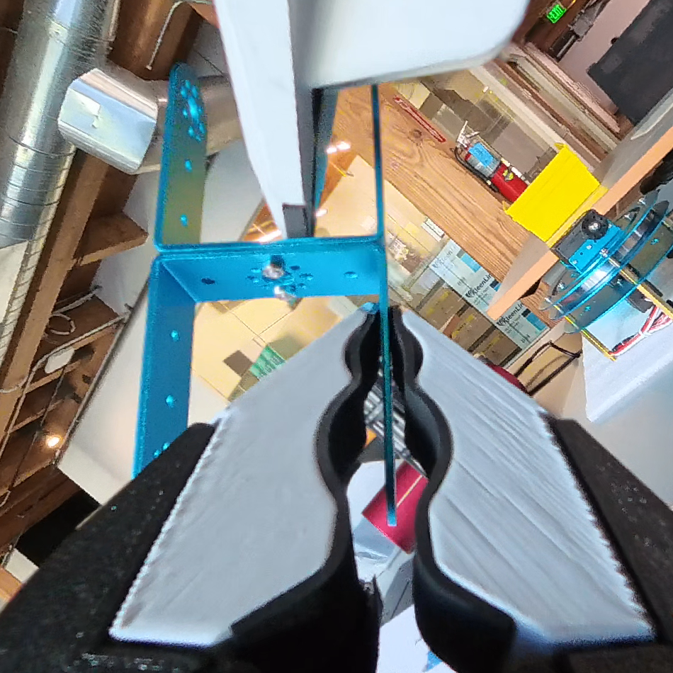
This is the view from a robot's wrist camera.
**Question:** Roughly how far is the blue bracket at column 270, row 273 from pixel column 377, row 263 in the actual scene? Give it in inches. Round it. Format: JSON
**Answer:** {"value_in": 1}

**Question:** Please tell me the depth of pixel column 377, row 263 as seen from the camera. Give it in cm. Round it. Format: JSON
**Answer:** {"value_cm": 14}

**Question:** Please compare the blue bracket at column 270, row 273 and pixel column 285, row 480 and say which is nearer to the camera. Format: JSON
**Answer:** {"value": "pixel column 285, row 480"}

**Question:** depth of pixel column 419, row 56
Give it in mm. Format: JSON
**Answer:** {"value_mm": 119}

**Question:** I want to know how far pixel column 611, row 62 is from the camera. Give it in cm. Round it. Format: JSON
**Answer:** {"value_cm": 187}

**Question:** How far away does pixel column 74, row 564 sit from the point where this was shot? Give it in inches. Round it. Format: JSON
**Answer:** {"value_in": 3}

